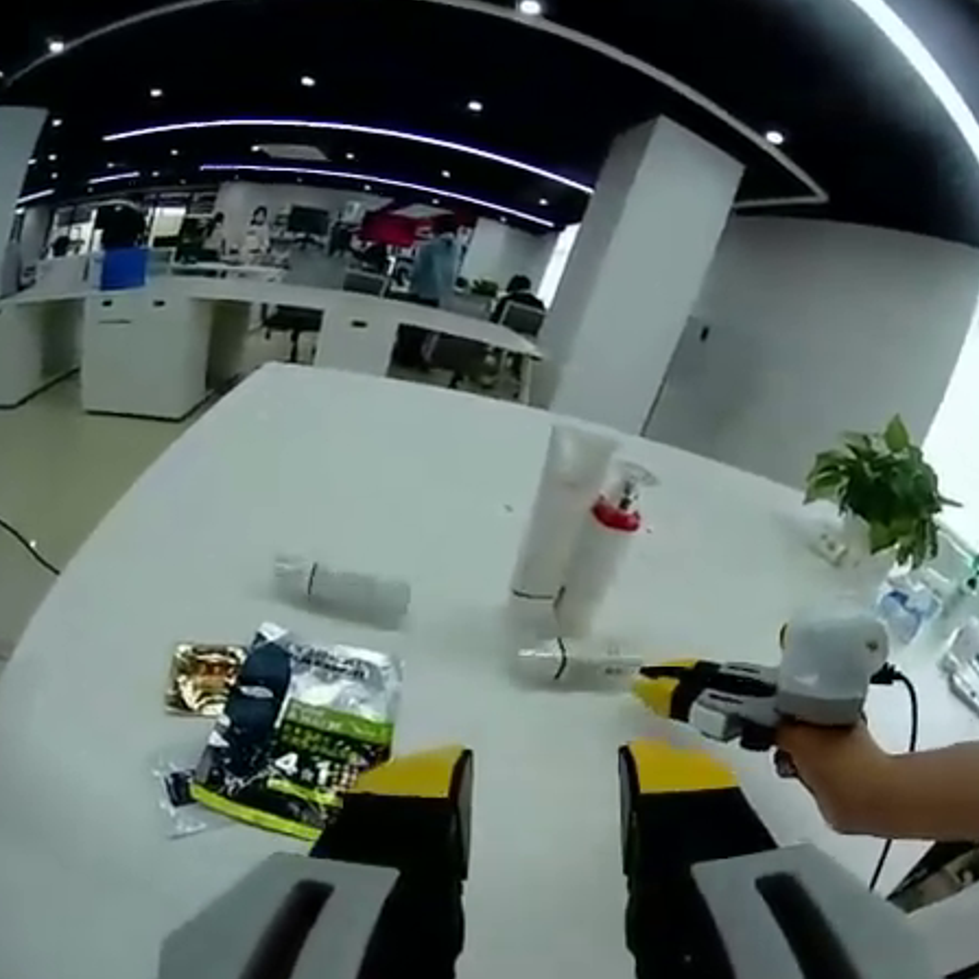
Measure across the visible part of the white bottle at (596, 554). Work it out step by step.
Actual size ≈ 16.3 cm
Endpoints: (560, 629), (639, 468)
Size in pixels = √((639 − 560)² + (629 − 468)²) = 179 px
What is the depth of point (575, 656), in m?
0.385
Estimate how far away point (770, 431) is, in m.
2.683
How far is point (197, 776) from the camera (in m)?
0.188
